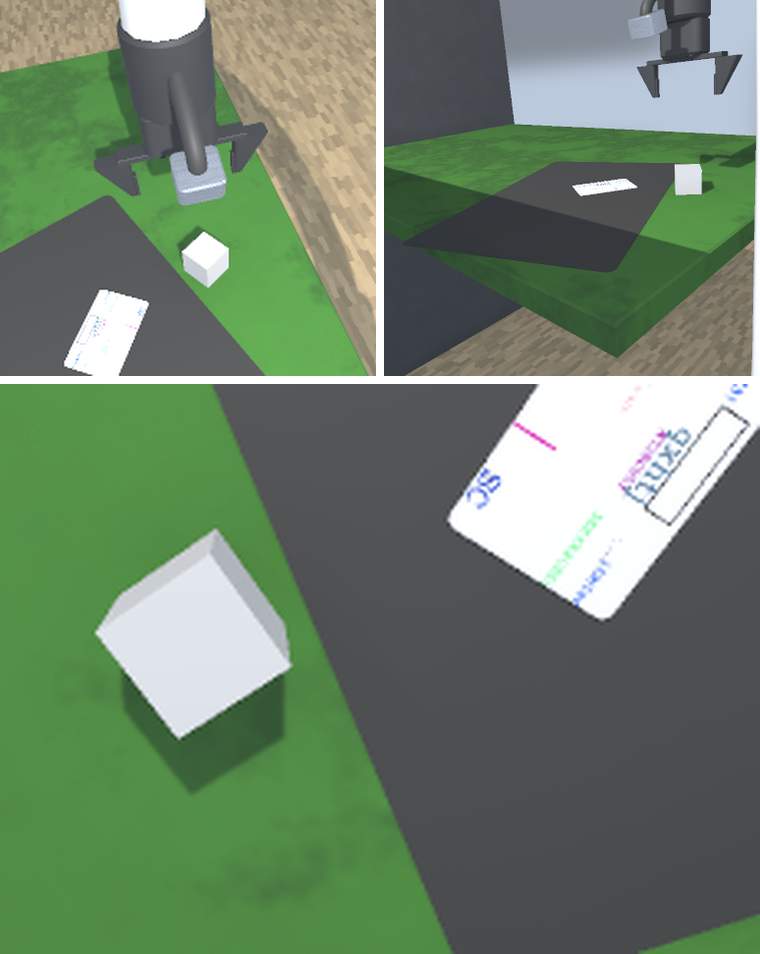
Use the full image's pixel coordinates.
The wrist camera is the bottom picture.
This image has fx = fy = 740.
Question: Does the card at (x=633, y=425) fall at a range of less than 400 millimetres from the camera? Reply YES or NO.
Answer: YES

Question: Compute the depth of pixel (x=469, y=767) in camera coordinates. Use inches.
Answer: ~9.1 inches

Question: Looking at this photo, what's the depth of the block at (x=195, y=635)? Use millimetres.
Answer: ~170 millimetres

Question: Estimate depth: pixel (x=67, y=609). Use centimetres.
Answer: ~19.5 centimetres

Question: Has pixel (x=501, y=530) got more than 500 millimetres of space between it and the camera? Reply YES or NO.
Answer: NO

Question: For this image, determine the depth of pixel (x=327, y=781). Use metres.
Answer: ~0.227 metres

